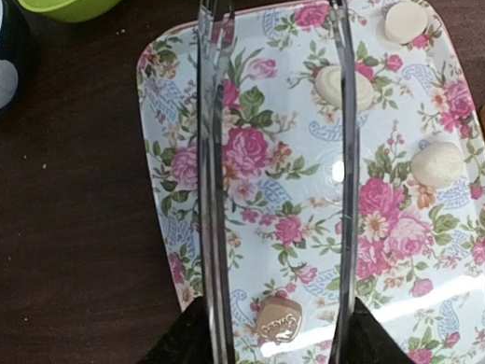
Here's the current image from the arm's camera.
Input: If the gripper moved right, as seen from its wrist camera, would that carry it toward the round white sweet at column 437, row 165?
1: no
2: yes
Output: 2
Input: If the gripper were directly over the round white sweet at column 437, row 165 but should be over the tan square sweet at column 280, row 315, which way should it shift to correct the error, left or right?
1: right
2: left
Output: 2
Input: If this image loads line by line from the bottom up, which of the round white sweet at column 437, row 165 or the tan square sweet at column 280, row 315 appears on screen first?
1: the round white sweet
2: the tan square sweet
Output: 2
